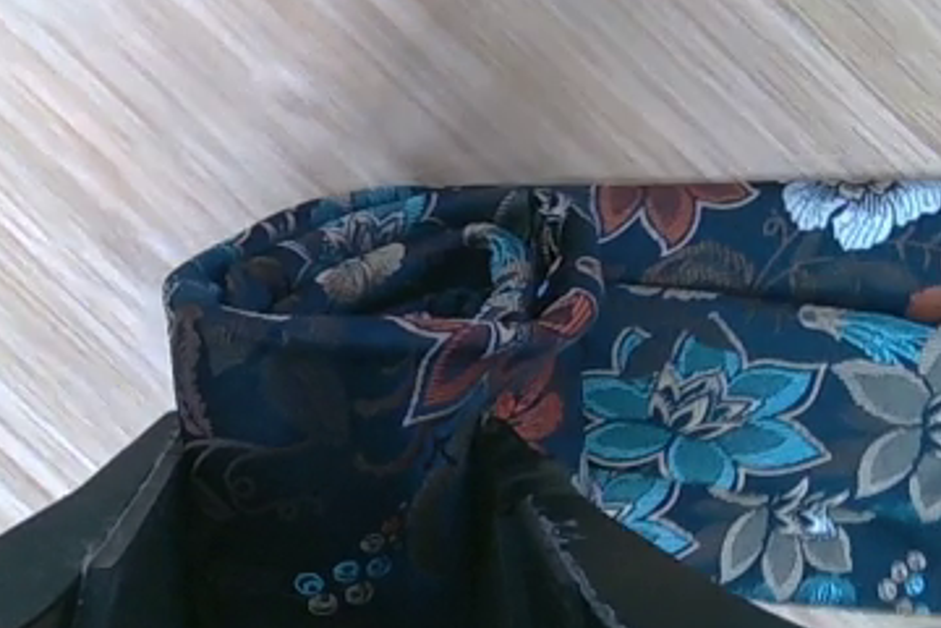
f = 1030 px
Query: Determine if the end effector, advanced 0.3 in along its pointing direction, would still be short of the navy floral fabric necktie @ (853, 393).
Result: Yep
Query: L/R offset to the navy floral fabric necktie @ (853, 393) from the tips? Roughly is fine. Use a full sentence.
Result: Taken left-right from the claw, the navy floral fabric necktie @ (853, 393) is located 9 cm right.
